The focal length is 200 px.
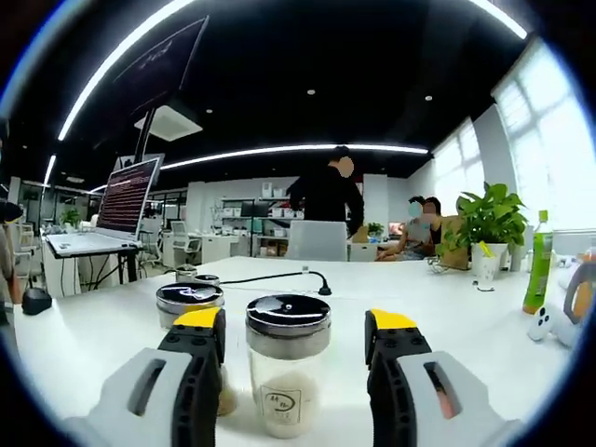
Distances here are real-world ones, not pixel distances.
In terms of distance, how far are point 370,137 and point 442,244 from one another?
334.2 cm

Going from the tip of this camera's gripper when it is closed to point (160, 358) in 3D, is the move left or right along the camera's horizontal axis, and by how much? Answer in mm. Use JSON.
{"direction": "left", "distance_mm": 62}

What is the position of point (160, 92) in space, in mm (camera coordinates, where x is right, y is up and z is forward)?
(-367, 353, 346)

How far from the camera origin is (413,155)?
3.94 metres

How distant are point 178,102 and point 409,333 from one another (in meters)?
3.19

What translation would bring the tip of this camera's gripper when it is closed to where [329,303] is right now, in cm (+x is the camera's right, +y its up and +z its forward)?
(6.7, -13.7, 31.1)

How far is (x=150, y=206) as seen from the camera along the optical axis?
407.2cm

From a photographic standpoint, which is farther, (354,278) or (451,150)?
(451,150)

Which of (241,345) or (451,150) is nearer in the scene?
(241,345)

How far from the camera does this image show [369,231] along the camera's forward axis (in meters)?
3.07

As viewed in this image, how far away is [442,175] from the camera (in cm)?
306.2

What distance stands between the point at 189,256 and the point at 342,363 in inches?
155.71

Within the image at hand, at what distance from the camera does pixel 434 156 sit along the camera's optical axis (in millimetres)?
3328

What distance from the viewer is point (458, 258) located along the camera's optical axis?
25.58 inches

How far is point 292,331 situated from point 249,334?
0.03 metres

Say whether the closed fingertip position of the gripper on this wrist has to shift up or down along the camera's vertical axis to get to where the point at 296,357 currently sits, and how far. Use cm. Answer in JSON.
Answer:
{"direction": "down", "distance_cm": 1.9}

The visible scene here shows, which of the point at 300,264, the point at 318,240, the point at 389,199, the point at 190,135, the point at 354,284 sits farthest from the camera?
the point at 389,199

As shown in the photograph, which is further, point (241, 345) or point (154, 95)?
point (154, 95)

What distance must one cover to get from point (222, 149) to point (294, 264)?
400.6 cm

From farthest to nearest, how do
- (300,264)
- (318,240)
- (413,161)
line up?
(413,161) → (318,240) → (300,264)

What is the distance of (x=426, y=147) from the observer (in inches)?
130.84

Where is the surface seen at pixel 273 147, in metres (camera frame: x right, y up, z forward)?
(-0.473, 1.544, 3.805)

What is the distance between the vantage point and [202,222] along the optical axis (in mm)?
5320

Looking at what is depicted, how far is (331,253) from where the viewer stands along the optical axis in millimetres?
1464

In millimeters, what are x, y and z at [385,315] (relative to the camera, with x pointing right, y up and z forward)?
(49, -51, 91)

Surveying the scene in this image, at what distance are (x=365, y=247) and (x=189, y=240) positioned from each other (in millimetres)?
3068

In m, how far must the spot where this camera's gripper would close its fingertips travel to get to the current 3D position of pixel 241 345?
0.19
